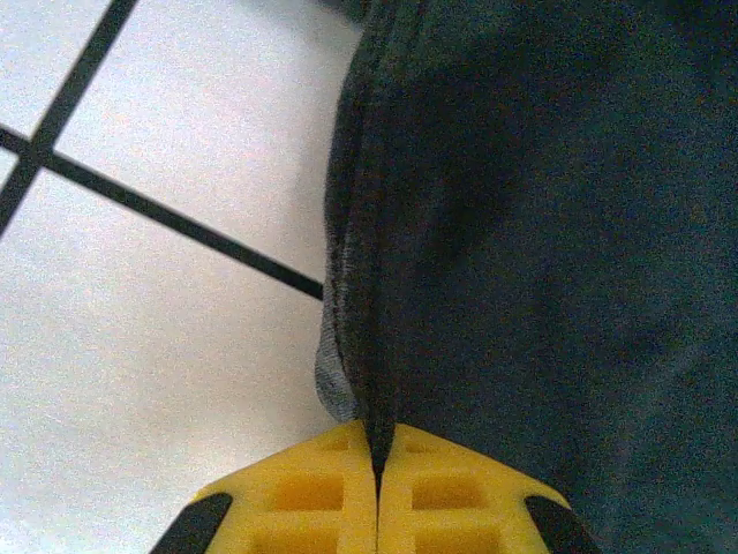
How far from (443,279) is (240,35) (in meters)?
0.08

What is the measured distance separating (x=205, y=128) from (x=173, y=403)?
61 mm

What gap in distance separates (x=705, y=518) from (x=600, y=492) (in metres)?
0.04

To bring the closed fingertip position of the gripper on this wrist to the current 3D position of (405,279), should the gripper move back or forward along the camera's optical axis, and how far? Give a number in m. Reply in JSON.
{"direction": "forward", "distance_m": 0.021}

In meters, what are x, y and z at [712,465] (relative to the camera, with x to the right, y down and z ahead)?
(0.116, 0.063, 0.152)

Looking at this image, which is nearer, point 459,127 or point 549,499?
point 549,499

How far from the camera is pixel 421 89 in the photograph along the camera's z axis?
112mm

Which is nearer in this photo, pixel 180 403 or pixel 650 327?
pixel 180 403

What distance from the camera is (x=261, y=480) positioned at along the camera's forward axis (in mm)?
68

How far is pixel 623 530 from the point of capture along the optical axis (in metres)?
0.15

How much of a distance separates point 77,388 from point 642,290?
0.511 feet

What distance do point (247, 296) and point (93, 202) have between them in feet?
0.12

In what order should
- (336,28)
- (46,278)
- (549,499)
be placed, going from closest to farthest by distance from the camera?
(549,499) → (46,278) → (336,28)

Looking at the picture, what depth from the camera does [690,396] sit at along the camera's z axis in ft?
0.49

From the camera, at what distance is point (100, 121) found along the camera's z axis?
0.09m

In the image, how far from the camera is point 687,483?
15.1 cm

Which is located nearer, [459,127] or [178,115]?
[178,115]

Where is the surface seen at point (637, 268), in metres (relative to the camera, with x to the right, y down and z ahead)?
(0.084, -0.004, 0.142)

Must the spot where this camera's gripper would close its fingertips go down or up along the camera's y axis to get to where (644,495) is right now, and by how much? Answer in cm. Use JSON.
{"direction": "down", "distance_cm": 3.6}

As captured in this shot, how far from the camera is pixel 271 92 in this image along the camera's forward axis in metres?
0.10

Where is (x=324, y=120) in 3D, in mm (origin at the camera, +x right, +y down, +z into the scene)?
(-10, -38, 110)

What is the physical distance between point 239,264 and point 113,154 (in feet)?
0.11

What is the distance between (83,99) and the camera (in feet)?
0.30

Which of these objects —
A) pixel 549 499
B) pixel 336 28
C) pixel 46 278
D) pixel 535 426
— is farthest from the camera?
pixel 535 426

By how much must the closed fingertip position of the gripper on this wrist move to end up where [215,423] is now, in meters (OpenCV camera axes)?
(-0.036, -0.002, 0.009)

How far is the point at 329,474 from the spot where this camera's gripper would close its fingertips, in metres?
0.03

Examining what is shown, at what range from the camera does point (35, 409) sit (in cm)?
9.0
